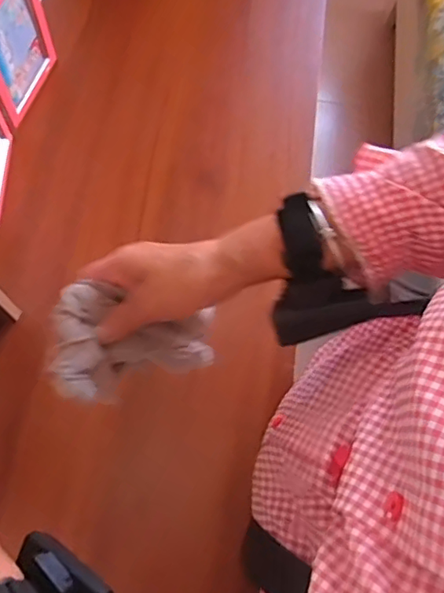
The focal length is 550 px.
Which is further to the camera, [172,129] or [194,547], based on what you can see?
[172,129]

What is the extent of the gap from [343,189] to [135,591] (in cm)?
45.5

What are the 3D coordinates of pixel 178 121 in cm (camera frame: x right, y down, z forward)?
(-6.1, -24.8, 75.2)

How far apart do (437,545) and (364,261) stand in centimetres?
20.0

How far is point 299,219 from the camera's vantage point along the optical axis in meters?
0.386

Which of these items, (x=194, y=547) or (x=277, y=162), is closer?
(x=194, y=547)

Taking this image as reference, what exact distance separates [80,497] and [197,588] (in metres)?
0.149

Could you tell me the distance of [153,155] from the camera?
0.741 metres

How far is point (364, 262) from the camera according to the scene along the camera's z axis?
1.268 ft

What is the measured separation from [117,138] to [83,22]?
201 millimetres

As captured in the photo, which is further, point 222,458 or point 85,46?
point 85,46

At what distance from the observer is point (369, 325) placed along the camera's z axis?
1.493 ft

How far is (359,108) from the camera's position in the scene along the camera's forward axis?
5.444 feet

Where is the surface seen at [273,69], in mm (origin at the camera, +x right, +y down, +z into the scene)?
(75, -335, 784)

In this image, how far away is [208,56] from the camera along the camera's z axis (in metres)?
0.768

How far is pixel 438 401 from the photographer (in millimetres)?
256

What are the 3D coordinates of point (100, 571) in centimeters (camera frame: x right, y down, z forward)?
(-12.5, 27.4, 59.7)

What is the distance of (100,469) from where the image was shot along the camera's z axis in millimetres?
625

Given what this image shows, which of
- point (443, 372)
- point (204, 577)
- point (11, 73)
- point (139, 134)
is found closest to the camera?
point (443, 372)

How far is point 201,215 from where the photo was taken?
71.8cm

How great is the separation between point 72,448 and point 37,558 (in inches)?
10.26

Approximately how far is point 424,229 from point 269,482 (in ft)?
0.701

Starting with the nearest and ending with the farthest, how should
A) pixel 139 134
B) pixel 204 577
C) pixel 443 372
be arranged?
pixel 443 372, pixel 204 577, pixel 139 134
